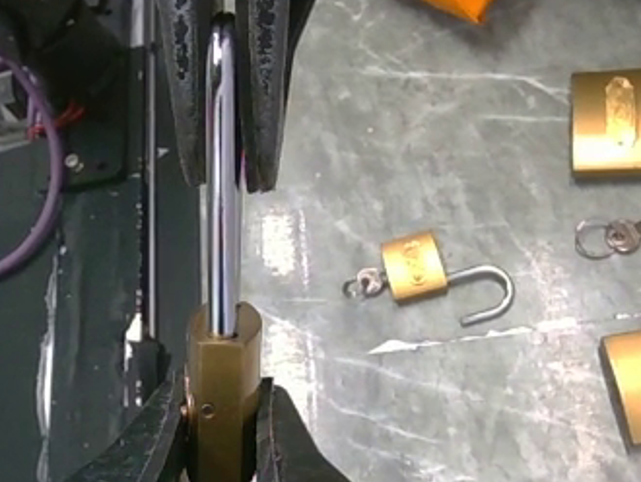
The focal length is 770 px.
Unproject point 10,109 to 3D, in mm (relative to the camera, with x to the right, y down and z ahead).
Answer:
(-239, -101, 579)

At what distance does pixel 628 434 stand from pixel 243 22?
1.136 feet

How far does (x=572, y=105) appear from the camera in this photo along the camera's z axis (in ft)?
1.521

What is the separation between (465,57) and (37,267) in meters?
0.317

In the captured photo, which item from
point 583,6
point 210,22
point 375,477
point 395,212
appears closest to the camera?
point 210,22

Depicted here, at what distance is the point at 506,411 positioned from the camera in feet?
1.342

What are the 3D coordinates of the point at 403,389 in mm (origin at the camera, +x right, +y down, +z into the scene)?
(45, 83, 426)

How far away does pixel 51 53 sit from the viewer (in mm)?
512

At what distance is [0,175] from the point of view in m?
0.555

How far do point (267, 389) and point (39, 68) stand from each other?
45.2 cm

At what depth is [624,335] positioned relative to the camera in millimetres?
401

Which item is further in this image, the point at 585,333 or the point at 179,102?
the point at 585,333

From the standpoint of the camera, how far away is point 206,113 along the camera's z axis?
12.1cm

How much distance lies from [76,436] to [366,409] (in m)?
0.180

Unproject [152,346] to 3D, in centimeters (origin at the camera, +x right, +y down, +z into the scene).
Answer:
(-10.6, 6.7, 47.3)

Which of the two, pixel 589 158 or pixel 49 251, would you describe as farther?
pixel 49 251

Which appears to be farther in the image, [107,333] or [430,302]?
[107,333]

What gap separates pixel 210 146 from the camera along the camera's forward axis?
121 mm

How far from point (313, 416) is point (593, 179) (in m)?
0.210

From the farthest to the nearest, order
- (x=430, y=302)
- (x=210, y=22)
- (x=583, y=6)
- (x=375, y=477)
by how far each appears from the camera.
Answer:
(x=583, y=6) > (x=430, y=302) > (x=375, y=477) > (x=210, y=22)

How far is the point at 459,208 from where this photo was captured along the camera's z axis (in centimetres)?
46.7

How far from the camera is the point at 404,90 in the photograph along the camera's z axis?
1.686 ft

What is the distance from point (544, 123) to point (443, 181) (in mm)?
69
